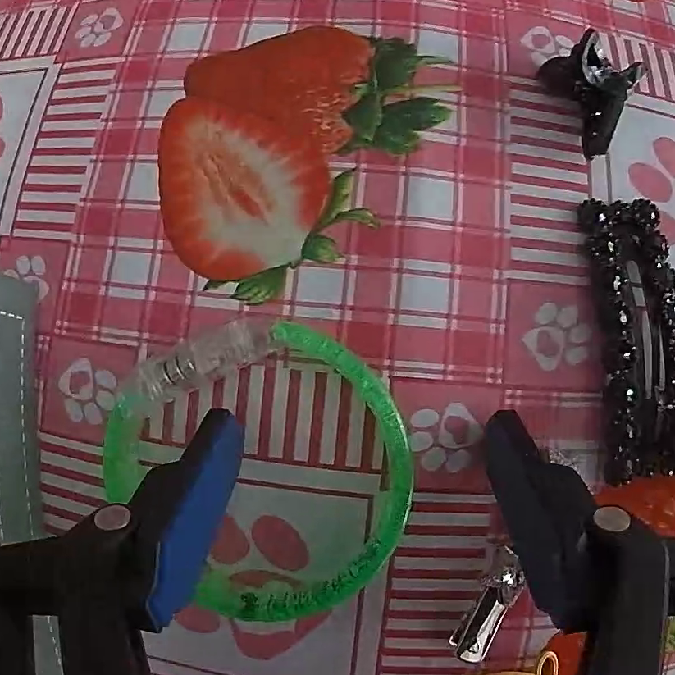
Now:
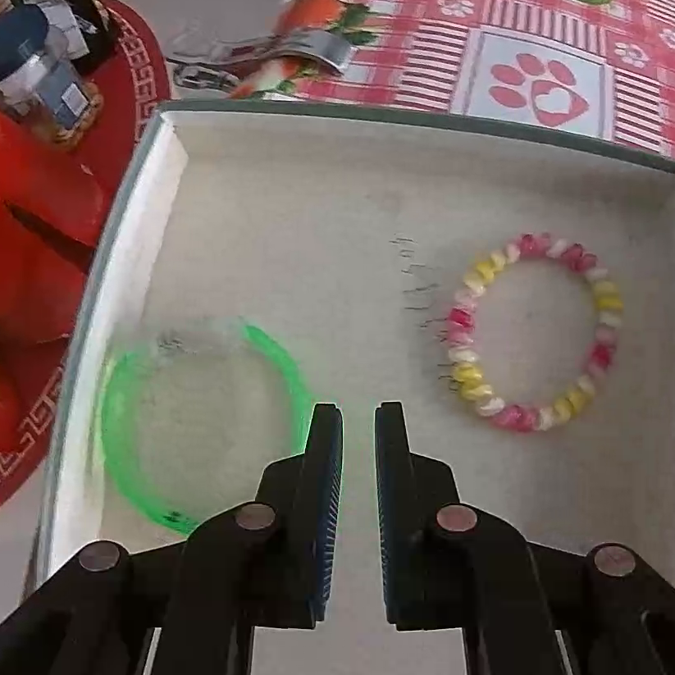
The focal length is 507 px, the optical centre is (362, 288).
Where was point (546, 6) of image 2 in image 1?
[16, 9]
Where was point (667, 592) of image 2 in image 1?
on the gripper
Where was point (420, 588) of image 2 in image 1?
on the gripper
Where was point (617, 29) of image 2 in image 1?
out of view
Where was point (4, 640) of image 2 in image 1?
on the gripper
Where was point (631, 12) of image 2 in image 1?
out of view
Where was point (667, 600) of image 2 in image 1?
on the gripper
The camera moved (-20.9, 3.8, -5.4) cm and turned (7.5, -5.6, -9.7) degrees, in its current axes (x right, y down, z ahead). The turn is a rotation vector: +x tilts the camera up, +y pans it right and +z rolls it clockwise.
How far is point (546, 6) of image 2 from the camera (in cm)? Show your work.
Same point in image 1: (16, 9)
Lens distortion: too large to triangulate
Depth ≈ 23.4 cm
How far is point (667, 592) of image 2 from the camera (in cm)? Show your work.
Same point in image 1: it moves with the camera, so can't triangulate
Depth ≈ 5.5 cm
